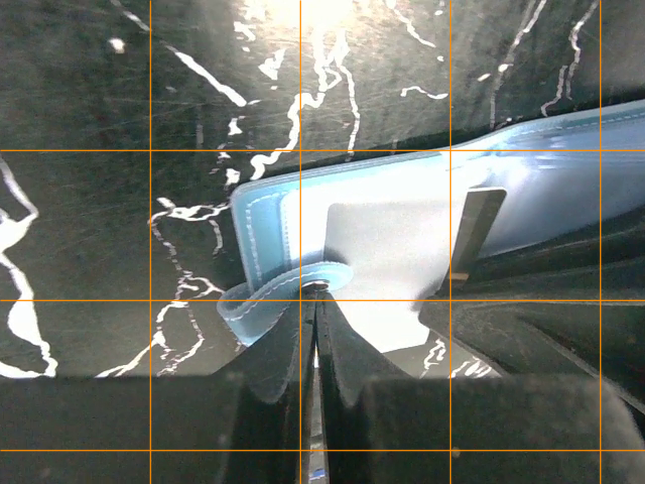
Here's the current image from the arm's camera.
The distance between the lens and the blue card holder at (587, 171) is 0.14 m.
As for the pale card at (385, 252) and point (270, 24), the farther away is the pale card at (385, 252).
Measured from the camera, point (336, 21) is 0.09 m away.
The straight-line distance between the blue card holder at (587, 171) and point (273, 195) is 0.10 m.
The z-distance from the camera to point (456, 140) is 0.13 m.
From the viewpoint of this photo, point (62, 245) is 0.11 m away.
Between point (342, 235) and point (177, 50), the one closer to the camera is point (177, 50).
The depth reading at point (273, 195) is 0.12 m.
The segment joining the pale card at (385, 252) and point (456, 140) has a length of 0.04 m.
